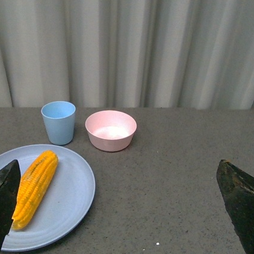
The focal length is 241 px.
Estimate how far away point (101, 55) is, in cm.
65.3
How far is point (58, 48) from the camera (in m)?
0.64
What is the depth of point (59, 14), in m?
0.60
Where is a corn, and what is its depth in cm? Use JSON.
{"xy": [35, 188], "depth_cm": 39.1}
